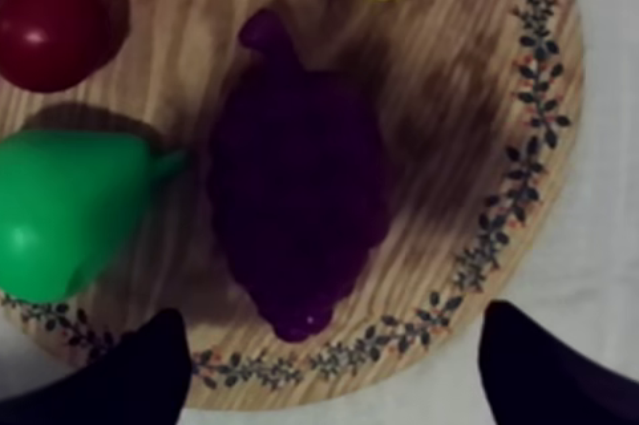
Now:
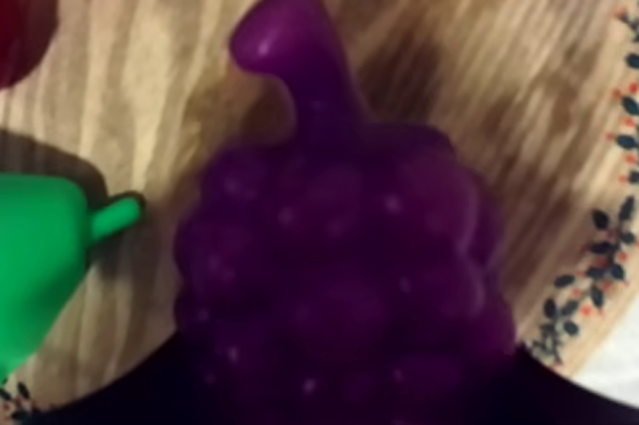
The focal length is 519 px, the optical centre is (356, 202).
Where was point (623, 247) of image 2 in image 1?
[534, 174]
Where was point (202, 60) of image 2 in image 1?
[233, 52]
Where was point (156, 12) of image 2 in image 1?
[201, 21]
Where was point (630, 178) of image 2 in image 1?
[532, 123]
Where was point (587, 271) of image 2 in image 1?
[509, 193]
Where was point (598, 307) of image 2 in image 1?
[521, 221]
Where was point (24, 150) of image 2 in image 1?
[100, 119]
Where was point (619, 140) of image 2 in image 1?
[520, 96]
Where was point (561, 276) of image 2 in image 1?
[488, 197]
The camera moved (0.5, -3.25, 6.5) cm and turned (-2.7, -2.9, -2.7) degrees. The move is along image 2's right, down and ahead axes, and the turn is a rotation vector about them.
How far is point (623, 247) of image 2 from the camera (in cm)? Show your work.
Same point in image 1: (534, 174)
Lens distortion: too large to triangulate
Estimated depth ≈ 14.8 cm
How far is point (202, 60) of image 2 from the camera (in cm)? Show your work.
Same point in image 1: (233, 52)
Lens distortion: too large to triangulate
Estimated depth ≈ 12.7 cm
